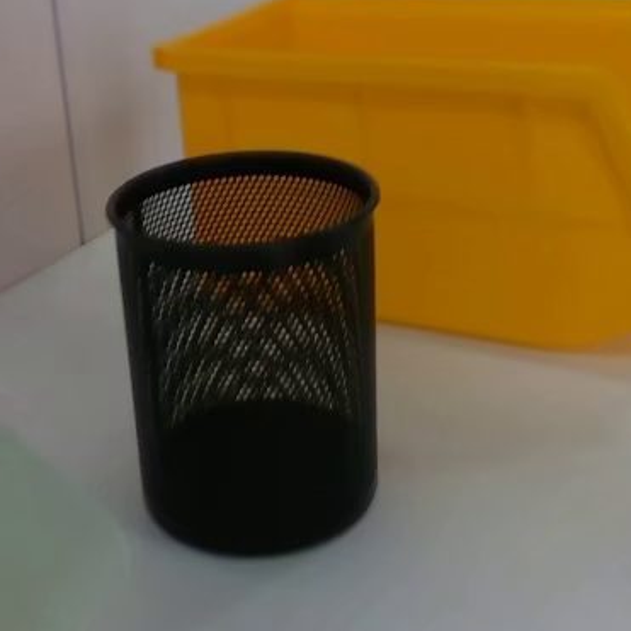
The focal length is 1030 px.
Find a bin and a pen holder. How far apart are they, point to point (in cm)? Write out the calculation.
Bin: at (458, 155), depth ≈ 39.6 cm
Pen holder: at (247, 349), depth ≈ 29.2 cm
Offset across the image ≈ 10.1 cm
Depth offset = 39.6 - 29.2 = 10.4 cm
Distance = √(offset across the image² + depth offset²) = √(10.1² + 10.4²) = 14.5 cm
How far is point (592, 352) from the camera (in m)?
0.420
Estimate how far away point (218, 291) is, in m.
0.283
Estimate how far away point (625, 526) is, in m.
0.323
